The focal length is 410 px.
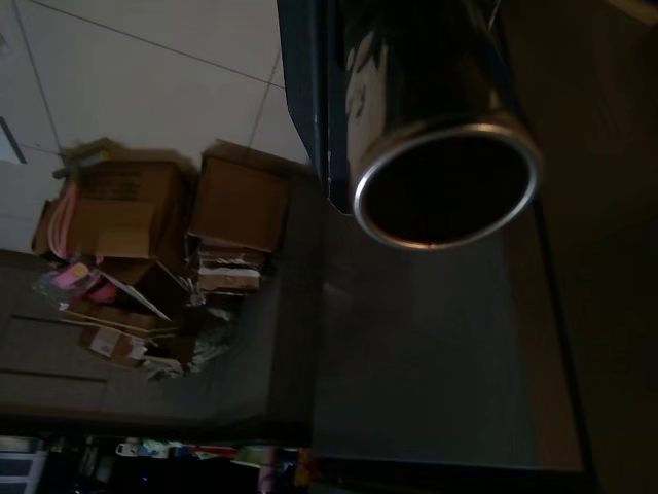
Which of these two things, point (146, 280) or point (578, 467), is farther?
point (146, 280)

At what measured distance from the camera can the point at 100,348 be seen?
4.079 feet

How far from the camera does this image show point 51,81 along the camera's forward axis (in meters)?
0.981

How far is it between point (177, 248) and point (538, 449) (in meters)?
1.068

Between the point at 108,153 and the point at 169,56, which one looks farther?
the point at 108,153

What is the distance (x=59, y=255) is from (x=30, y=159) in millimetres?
377

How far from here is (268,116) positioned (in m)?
1.053

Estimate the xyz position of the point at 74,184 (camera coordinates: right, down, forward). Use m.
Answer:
(-0.714, -0.200, 1.138)

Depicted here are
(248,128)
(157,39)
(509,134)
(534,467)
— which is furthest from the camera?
(248,128)

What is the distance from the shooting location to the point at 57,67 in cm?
94.6

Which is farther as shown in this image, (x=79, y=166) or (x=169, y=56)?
(x=79, y=166)

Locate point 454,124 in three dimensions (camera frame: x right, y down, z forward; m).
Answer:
(0.022, -0.023, 0.071)

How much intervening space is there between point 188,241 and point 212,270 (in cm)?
10.2

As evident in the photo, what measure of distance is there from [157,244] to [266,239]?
11.76 inches

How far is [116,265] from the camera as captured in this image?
1143 millimetres

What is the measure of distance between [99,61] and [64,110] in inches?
8.69

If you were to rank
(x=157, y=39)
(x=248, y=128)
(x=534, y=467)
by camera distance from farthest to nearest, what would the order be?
(x=248, y=128), (x=157, y=39), (x=534, y=467)

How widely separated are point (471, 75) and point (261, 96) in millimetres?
1003

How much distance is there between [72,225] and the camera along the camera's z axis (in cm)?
110.5

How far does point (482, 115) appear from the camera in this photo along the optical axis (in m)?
0.071

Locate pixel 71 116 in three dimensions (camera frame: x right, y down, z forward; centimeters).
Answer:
(-68.6, -37.0, 107.9)

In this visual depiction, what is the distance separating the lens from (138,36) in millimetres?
873

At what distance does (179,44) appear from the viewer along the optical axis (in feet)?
2.900
